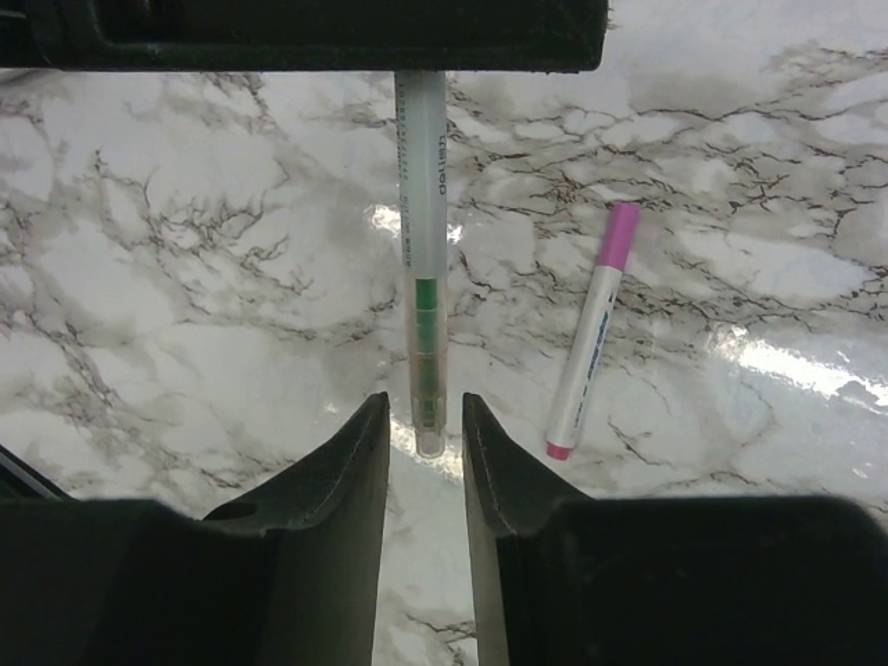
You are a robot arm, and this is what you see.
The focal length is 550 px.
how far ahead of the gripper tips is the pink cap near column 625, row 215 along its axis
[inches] 4.9 in
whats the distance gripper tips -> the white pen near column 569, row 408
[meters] 0.127 m
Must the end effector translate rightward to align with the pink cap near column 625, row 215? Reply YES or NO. YES
